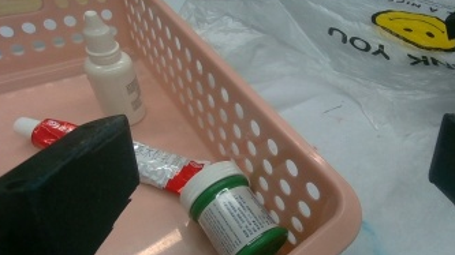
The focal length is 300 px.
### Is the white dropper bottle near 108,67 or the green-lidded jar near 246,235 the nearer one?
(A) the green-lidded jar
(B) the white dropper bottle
(A)

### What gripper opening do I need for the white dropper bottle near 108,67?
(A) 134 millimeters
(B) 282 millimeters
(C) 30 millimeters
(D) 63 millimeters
(C)

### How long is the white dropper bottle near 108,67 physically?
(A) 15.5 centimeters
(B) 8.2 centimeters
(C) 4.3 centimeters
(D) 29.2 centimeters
(B)

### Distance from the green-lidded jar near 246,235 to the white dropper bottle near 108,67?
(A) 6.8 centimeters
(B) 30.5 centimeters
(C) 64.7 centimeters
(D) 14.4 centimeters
(D)

